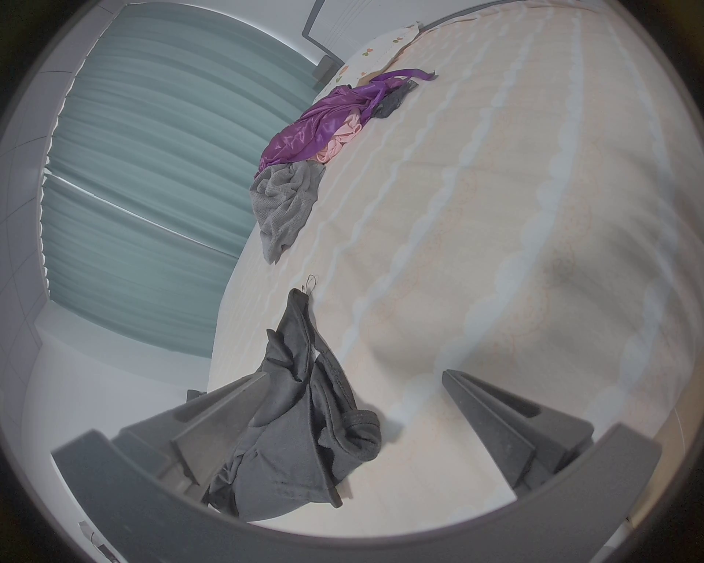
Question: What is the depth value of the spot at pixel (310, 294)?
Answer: 23.8 cm, roughly.

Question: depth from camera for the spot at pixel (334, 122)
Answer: Roughly 33.2 cm.

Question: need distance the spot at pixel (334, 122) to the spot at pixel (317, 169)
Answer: ~10.9 cm

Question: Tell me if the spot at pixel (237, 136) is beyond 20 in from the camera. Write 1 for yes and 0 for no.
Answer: 1

